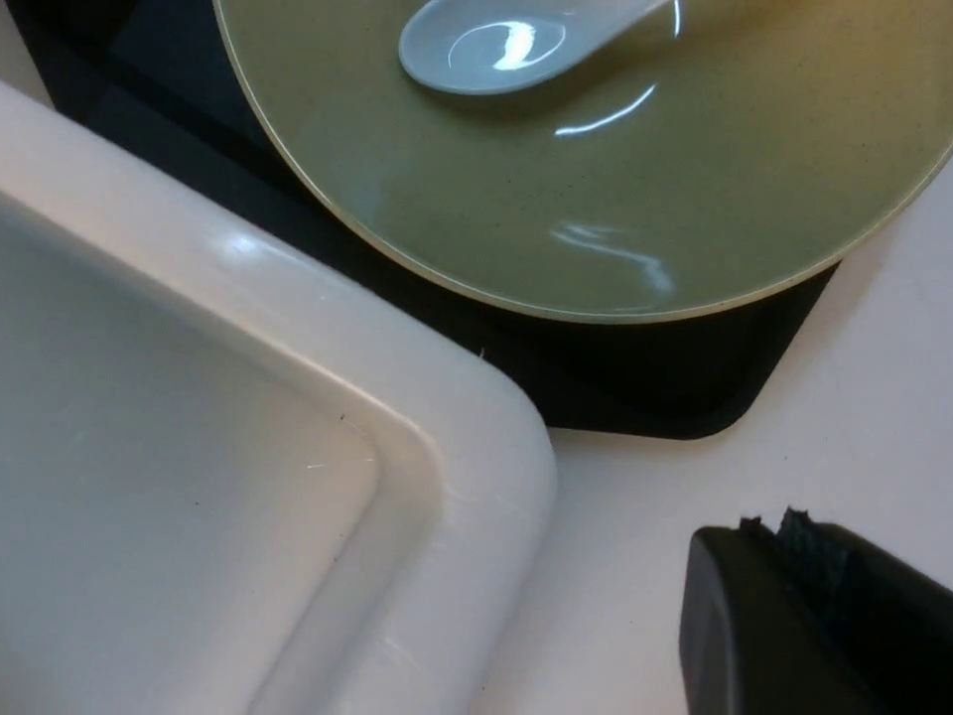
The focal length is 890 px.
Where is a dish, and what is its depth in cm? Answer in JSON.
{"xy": [632, 195], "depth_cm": 29.9}
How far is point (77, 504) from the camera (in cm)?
32.9
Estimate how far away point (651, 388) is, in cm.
31.5
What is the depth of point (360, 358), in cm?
18.3
